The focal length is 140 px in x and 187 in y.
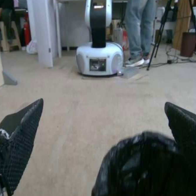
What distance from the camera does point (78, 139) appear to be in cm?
73.7

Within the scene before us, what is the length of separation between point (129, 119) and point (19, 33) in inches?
99.99

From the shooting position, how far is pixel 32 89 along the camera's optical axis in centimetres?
124.1

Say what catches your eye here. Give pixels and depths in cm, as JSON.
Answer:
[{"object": "bin", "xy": [137, 167], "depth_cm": 32.5}]

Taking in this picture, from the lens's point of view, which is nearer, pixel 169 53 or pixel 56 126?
pixel 56 126

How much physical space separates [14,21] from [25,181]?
8.374 ft

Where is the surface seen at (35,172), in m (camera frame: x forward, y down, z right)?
(0.562, 0.227, -0.251)

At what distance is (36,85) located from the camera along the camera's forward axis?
129.2 cm

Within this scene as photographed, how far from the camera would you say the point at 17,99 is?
107.0 cm

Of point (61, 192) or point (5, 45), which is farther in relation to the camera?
point (5, 45)

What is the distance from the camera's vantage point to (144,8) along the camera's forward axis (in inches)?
66.01

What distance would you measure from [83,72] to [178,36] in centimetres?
199.7

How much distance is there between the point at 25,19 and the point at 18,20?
123 mm

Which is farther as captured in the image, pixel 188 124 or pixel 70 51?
pixel 70 51

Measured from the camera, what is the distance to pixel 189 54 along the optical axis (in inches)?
87.18

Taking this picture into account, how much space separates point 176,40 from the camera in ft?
8.768

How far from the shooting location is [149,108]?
1.014 meters

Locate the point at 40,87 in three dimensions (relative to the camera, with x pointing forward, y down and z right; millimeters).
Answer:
(1267, -69, -518)
